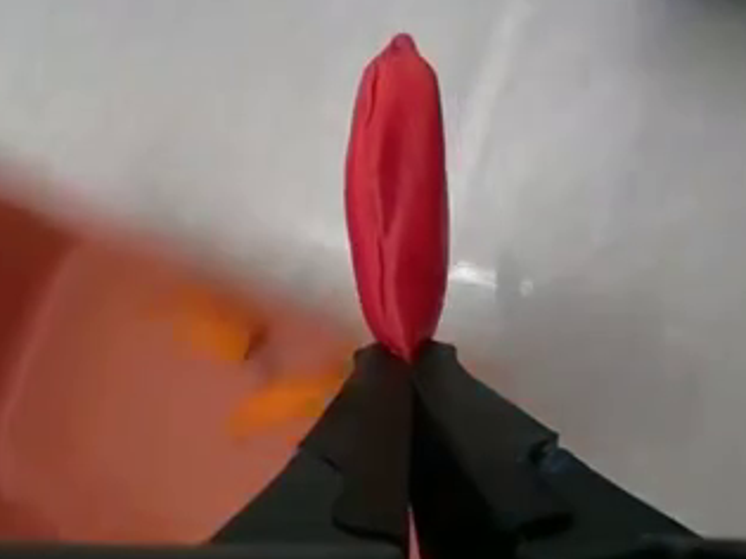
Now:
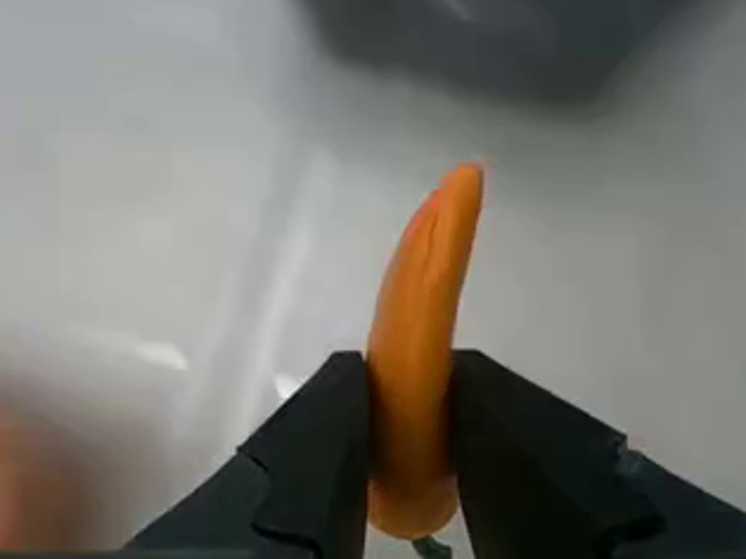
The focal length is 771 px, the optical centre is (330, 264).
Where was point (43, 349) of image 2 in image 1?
hidden
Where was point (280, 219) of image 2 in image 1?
[640, 170]
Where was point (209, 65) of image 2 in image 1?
[559, 8]
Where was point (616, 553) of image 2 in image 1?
on the gripper
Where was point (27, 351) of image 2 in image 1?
hidden
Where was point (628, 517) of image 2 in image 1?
on the gripper
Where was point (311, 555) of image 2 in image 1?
on the gripper
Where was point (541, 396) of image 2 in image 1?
on the gripper
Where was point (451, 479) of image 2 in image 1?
on the gripper
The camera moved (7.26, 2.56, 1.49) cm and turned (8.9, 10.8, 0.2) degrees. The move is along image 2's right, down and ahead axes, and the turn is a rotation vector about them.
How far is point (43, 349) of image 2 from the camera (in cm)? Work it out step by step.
Match in image 1: hidden, so can't triangulate
Depth by eye ≈ 26.3 cm
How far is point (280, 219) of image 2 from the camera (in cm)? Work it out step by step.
Match in image 1: (640, 170)
Lens distortion: small
With the camera's turn undone = (640, 170) rotated by (-8.9, -10.8, -0.2) degrees = (480, 292)
Parallax in x = 480 − 280 = 200 px
Pixels from centre = 480 − 330 = 150 px
Depth = (focal length × move right − pixels from centre × move ahead) / parallax = (771 × 7.26 − 150 × 1.49) / 200 = (5597.46 − 223.5) / 200 = 5373.96 / 200 = 26.9 cm
